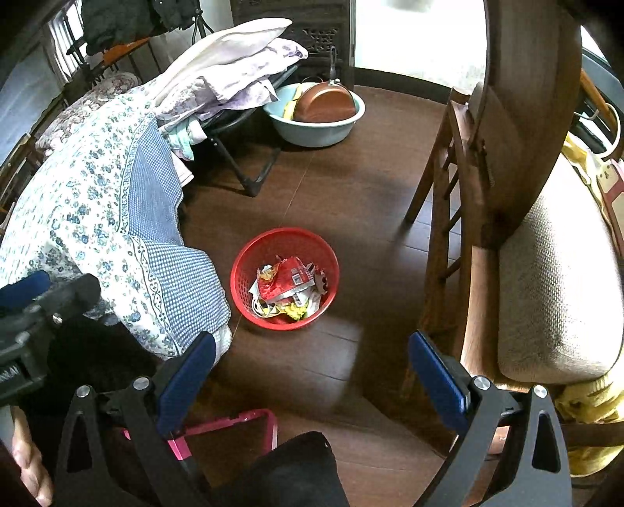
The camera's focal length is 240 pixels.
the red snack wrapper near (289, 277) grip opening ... 7 cm
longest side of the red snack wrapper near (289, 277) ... 10 cm
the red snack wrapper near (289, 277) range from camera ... 46 cm
